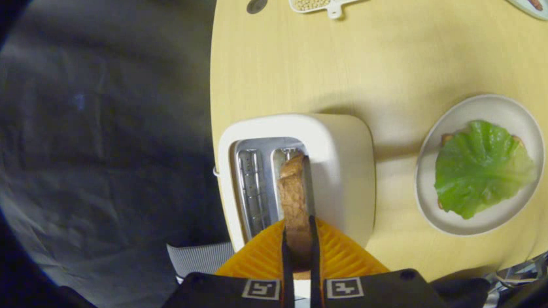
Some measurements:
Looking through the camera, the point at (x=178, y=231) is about 65.0 centimeters away.
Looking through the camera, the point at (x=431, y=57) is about 20.4 centimeters away.
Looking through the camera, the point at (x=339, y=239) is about 11.1 centimeters away.
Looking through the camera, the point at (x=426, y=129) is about 23.0 centimeters away.
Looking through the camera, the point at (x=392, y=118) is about 25.5 centimeters away.
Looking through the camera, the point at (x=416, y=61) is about 21.8 centimeters away.
